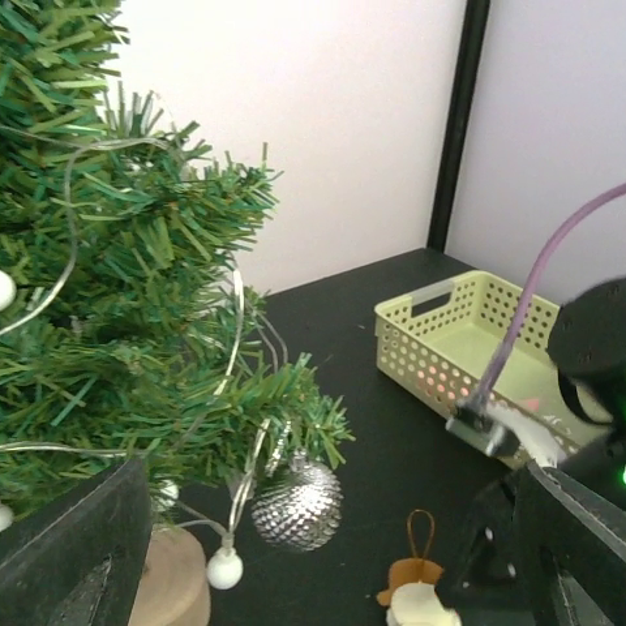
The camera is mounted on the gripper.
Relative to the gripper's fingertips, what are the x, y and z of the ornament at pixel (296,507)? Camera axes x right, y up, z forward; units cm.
(-1.8, -6.0, 15.3)
